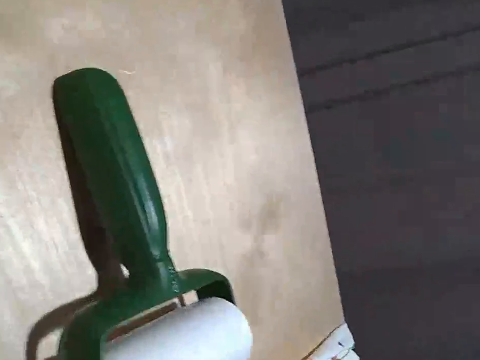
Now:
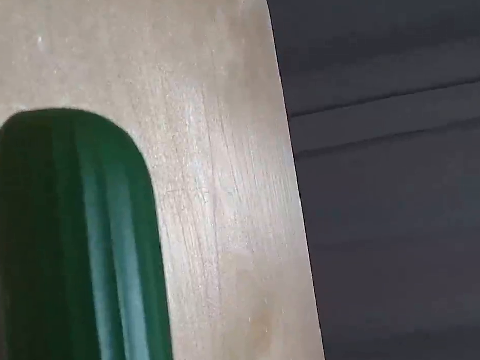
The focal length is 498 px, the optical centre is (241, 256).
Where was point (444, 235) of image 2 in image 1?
[464, 170]
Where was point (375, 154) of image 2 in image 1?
[398, 98]
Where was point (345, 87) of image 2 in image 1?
[369, 38]
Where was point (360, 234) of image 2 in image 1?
[387, 173]
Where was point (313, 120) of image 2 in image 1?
[340, 70]
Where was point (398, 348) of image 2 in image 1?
[425, 276]
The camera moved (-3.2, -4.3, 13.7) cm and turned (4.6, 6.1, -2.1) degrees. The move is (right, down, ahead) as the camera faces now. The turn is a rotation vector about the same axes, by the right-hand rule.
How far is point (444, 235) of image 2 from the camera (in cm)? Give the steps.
Match in image 1: (464, 170)
Lens distortion: too large to triangulate
Estimated depth ~ 99.8 cm
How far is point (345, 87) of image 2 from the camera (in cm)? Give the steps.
Match in image 1: (369, 38)
Lens distortion: too large to triangulate
Estimated depth ~ 100.4 cm
